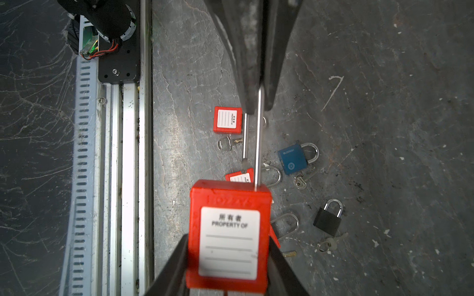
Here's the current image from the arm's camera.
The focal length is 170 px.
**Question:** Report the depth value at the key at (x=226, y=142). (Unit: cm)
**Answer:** 28.1 centimetres

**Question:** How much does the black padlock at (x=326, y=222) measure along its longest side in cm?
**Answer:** 5.2 centimetres

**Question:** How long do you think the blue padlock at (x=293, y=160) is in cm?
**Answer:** 6.6 centimetres

